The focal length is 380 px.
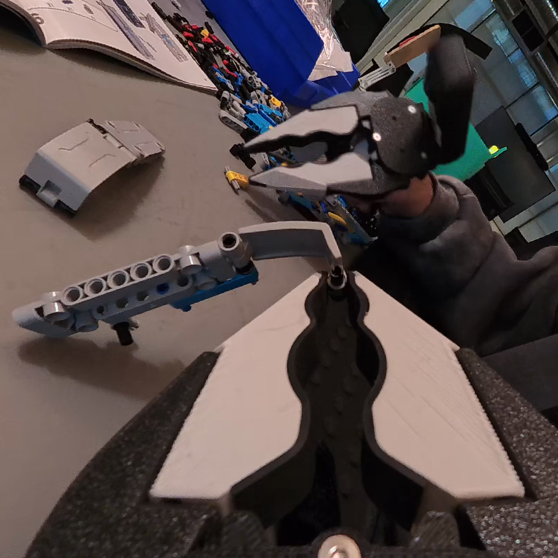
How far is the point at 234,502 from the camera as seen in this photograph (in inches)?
2.44

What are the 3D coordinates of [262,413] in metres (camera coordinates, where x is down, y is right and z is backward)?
(0.028, -0.003, -0.077)

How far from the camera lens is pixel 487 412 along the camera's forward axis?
0.070 m

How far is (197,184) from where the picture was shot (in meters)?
0.308

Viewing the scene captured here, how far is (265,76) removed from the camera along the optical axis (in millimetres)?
583

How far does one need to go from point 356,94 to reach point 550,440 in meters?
0.339

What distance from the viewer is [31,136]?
0.740 ft

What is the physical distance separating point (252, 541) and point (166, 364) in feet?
0.479

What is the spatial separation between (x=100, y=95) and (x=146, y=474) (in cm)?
28.3

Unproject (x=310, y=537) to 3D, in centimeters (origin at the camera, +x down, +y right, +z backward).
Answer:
(11.5, 1.4, -15.9)

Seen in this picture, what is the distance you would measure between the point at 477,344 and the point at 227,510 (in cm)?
41.6

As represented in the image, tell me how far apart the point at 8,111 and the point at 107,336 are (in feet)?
0.424

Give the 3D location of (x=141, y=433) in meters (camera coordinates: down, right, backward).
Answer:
(0.030, -0.026, -0.077)

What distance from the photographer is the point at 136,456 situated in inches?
2.83

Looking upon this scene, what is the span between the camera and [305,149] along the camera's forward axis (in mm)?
360

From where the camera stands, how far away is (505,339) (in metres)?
0.380

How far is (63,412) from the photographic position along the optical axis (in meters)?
0.151
